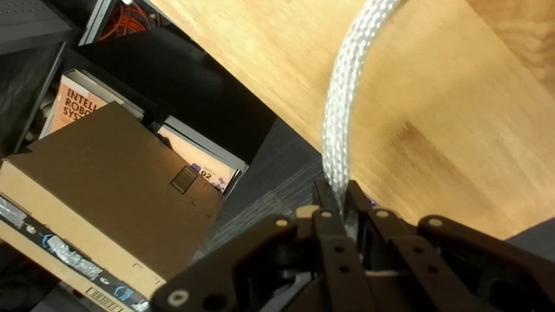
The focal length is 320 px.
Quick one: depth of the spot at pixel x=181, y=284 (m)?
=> 0.084 meters
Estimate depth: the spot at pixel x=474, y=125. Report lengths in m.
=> 0.240 meters
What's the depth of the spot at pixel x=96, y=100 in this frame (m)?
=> 0.705 meters
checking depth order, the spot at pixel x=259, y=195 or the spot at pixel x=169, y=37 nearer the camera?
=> the spot at pixel x=169, y=37
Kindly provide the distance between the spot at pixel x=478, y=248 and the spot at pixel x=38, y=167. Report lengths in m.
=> 0.593 meters
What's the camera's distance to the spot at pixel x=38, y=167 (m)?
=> 0.500 meters
